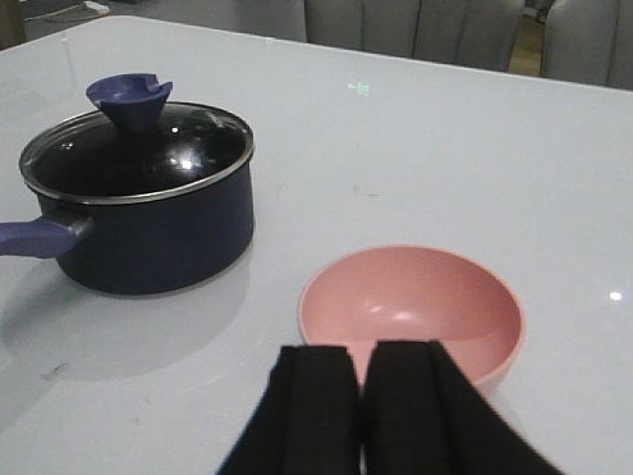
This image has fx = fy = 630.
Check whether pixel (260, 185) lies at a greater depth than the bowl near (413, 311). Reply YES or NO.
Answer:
YES
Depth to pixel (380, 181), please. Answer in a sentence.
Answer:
From where the picture was taken, pixel (380, 181) is about 62.5 centimetres away.
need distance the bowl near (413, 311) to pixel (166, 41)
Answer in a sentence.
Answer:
As the crow flies, the bowl near (413, 311) to pixel (166, 41) is 75.0 centimetres.
